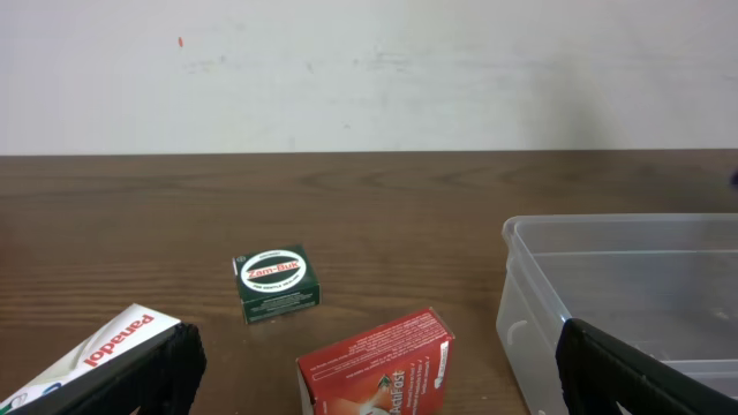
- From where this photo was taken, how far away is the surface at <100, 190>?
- It's roughly 0.488 m from the lens.
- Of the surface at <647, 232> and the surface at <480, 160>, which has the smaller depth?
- Going with the surface at <647, 232>.
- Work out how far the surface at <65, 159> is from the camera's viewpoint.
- Around 0.564 m.
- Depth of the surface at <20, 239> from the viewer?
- Looks like 0.394 m.
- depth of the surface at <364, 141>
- 0.610 m or so.
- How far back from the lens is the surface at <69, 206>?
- It's 0.450 m away.
